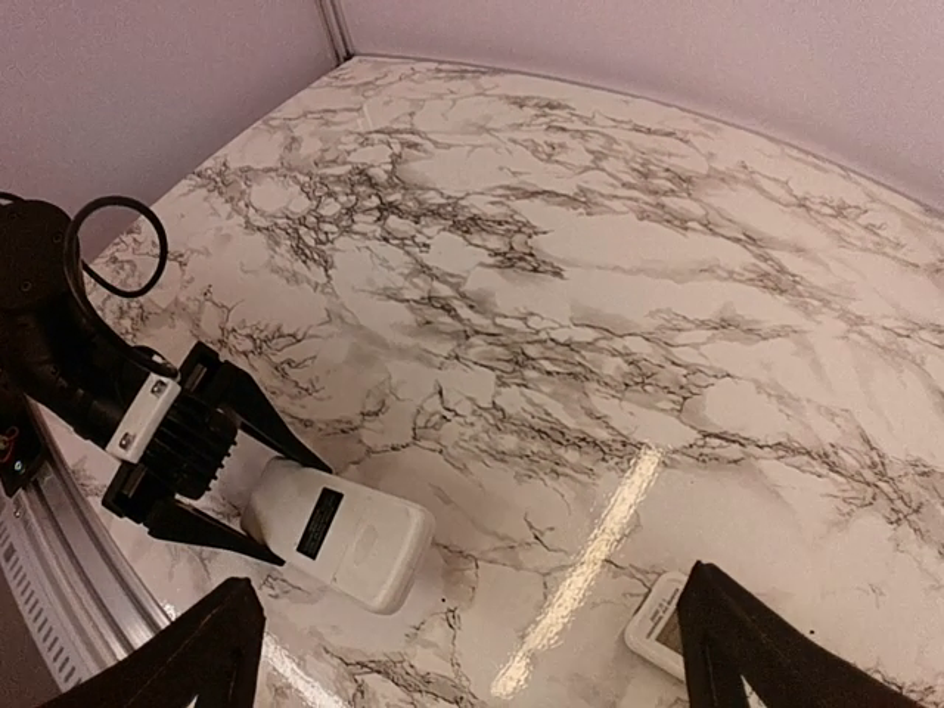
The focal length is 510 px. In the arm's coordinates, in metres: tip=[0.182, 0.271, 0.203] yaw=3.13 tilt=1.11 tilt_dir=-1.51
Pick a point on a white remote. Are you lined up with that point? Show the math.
White remote: pixel (356, 537)
Where the gripper would land, going straight down: (516, 649)
Error right in the picture: about -0.069 m
Error up in the picture: about 0.049 m
Picture right, in the arm's axes = (cos(yaw), sin(yaw)) = (cos(3.13), sin(3.13)) = (-1.000, 0.012)
Picture up, in the arm's axes = (-sin(yaw), cos(yaw)) = (-0.012, -1.000)
Move = error right * picture right + error up * picture up = -0.069 * (-1.000, 0.012) + 0.049 * (-0.012, -1.000) = (0.068, -0.050) m
New position = tip + move = (0.182, 0.271) + (0.068, -0.050) = (0.250, 0.221) m
Length of the move = sqrt(0.068^2 + (-0.050)^2) = 0.084 m
Lined up (within 0.02 m)? 0.084 >= 0.02, so no
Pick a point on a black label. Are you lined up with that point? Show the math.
Black label: pixel (329, 500)
Where the gripper would land, going straight down: (516, 649)
Error right in the picture: about -0.088 m
Error up in the picture: about 0.071 m
Picture right, in the arm's axes = (cos(yaw), sin(yaw)) = (cos(3.13), sin(3.13)) = (-1.000, 0.012)
Picture up, in the arm's axes = (-sin(yaw), cos(yaw)) = (-0.012, -1.000)
Move = error right * picture right + error up * picture up = -0.088 * (-1.000, 0.012) + 0.071 * (-0.012, -1.000) = (0.087, -0.072) m
New position = tip + move = (0.182, 0.271) + (0.087, -0.072) = (0.269, 0.199) m
Length of the move = sqrt(0.087^2 + (-0.072)^2) = 0.113 m
Lined up (within 0.02 m)? 0.113 >= 0.02, so no
